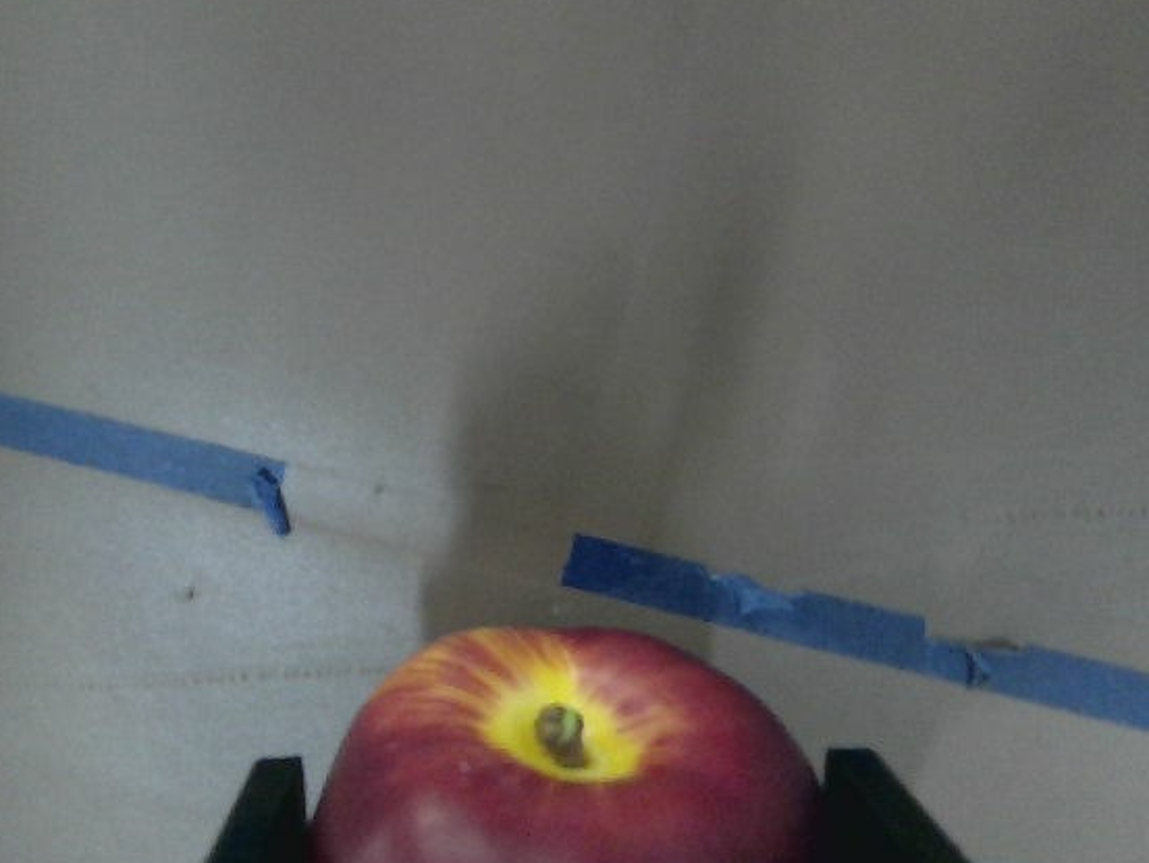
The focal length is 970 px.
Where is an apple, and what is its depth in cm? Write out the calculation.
Location: (537, 780)
Edges: (327, 781), (815, 781)
Size in pixels = 815 - 327 = 488 px
Real size ≈ 6.6 cm
Depth = focal length · real size / size in pixels = 970 · 6.6 / 488 = 13.1 cm
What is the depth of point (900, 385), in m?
0.15
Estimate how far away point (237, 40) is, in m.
0.15
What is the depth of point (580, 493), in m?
0.16
